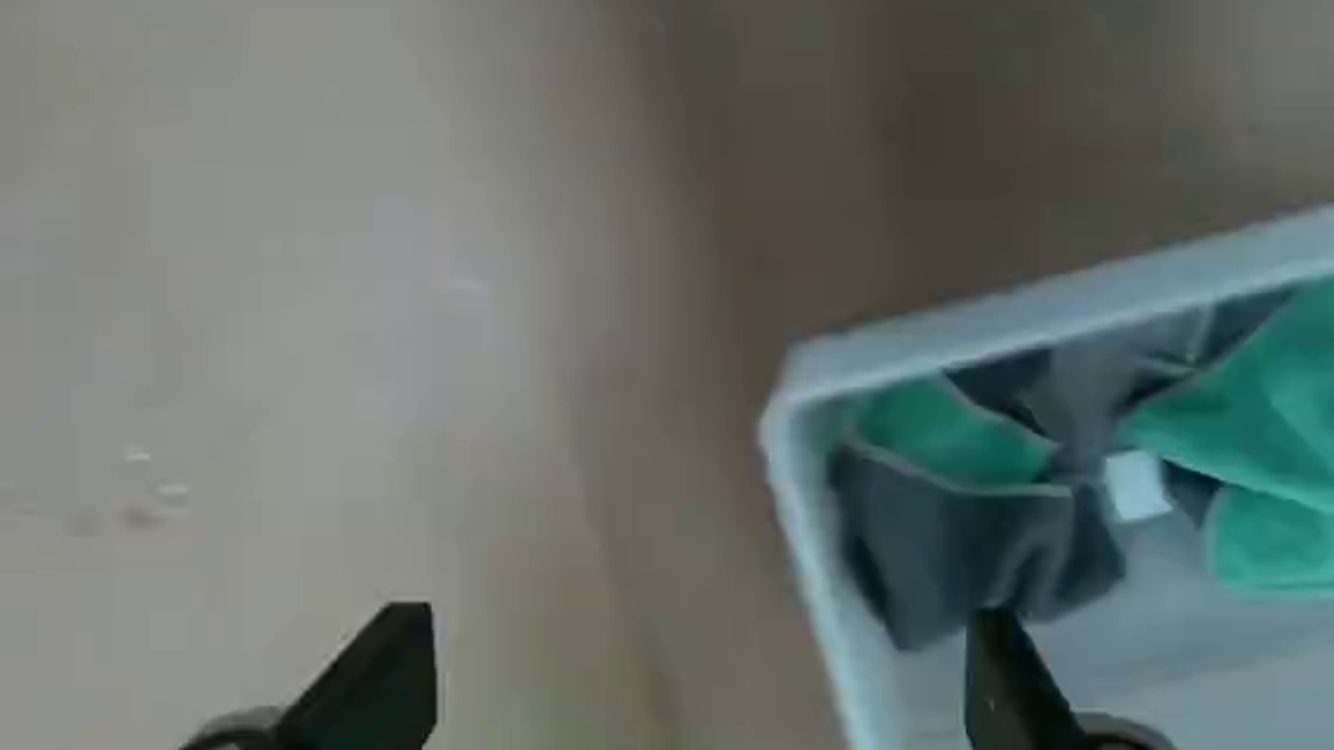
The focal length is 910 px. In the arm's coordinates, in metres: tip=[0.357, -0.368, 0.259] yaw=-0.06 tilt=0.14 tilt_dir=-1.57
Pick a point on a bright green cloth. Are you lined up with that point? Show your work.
Bright green cloth: pixel (1321, 493)
Going straight down, the gripper lands at: (741, 282)
Gap right in the picture ≈ 0.238 m
Gap up in the picture ≈ -0.075 m
Picture right, in the arm's axes = (cos(yaw), sin(yaw)) = (cos(-0.06), sin(-0.06)) = (0.998, -0.060)
Picture up, in the arm's axes = (-sin(yaw), cos(yaw)) = (0.060, 0.998)
Move = gap right × picture right + gap up × picture up = 0.238 × (0.998, -0.060) + (-0.075) × (0.060, 0.998) = (0.233, -0.089) m
New position = tip + move = (0.357, -0.368) + (0.233, -0.089) = (0.590, -0.457) m
Distance to move = √(0.233² + (-0.089)²) = 0.249 m
Lined up (within 0.02 m)? 0.249 ≥ 0.02, so no
